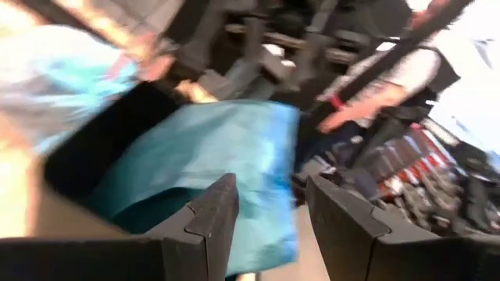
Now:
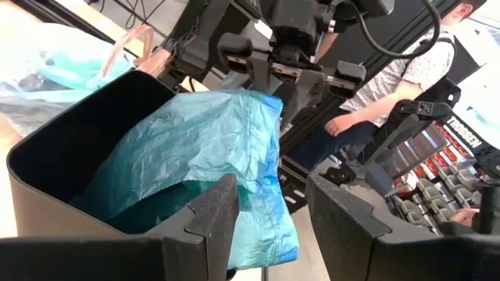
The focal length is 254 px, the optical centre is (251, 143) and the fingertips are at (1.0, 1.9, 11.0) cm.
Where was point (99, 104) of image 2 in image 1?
[112, 115]
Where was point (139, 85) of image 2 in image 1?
[148, 95]
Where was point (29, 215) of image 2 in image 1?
[45, 216]
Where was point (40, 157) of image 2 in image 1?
[62, 164]
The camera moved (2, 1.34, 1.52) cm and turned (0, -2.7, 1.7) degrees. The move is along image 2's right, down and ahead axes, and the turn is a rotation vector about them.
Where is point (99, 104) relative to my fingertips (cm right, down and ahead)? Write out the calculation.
Match in image 1: (112, 115)
Lens distortion: small
Without the rotation = (112, 115) rotated by (0, 2.7, -1.7) degrees = (126, 120)
Disparity in x = 126 − 99 = 27 px
Pixels from centre = 126 − 251 = -125 px
Depth = (focal length × move right − pixels from centre × move ahead) ÷ disparity = (254 × 2 − (-125) × 1.52) ÷ 27 = (508 − (-190)) ÷ 27 = 698 ÷ 27 = 25.9 cm
Right of the camera ≈ -15.7 cm
Down from the camera ≈ -4.0 cm
From the fingertips = (right, down, depth) − fingertips = (-15.7, -4.0, 25.9) − (1.0, 1.9, 11.0) = (-16.7, -5.9, 14.9) cm
Would the fingertips close on that exact spot? no
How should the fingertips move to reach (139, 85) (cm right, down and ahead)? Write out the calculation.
Match in image 1: (148, 95)
Lens distortion: small
Without the rotation = (148, 95) rotated by (0, 2.7, -1.7) degrees = (160, 99)
Disparity in x = 160 − 139 = 21 px
Pixels from centre = 160 − 251 = -91 px
Depth = (focal length × move right − pixels from centre × move ahead) ÷ disparity = (254 × 2 − (-91) × 1.52) ÷ 21 = (508 − (-138.32)) ÷ 21 = 646.32 ÷ 21 = 30.8 cm
Right of the camera ≈ -13.8 cm
Down from the camera ≈ -7.1 cm
From the fingertips = (right, down, depth) − fingertips = (-13.8, -7.1, 30.8) − (1.0, 1.9, 11.0) = (-14.8, -9.0, 19.8) cm
Would the fingertips close on that exact spot? no
